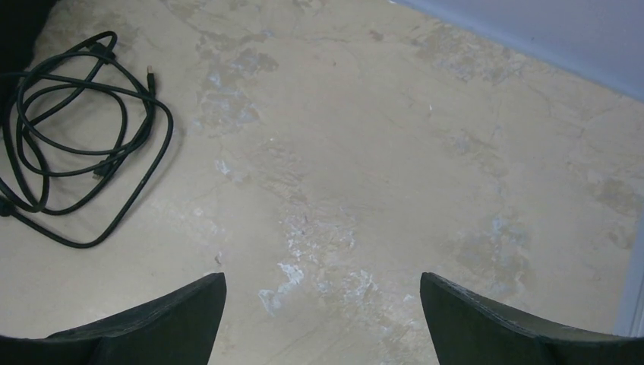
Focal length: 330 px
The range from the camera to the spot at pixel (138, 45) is 0.472 meters.
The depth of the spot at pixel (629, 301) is 0.375 meters.
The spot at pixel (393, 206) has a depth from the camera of 0.404 meters.
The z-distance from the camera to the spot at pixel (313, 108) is 0.443 meters.
